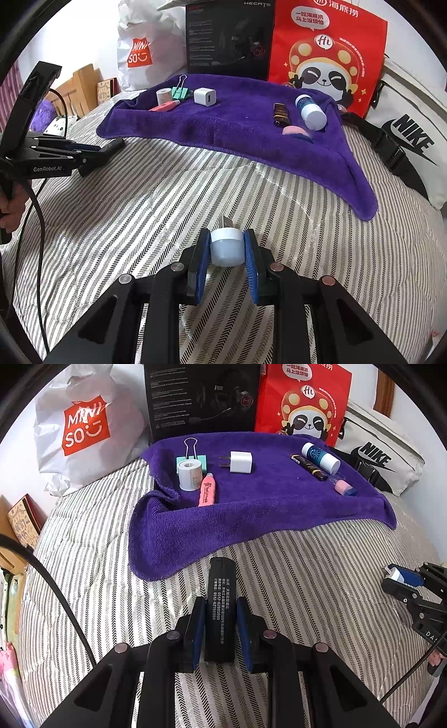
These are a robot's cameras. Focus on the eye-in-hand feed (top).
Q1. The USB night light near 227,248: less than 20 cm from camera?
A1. yes

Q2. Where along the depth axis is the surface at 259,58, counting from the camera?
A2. 28.5 cm

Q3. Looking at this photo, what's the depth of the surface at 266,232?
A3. 13.1 cm

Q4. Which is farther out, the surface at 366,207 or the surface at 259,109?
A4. the surface at 259,109

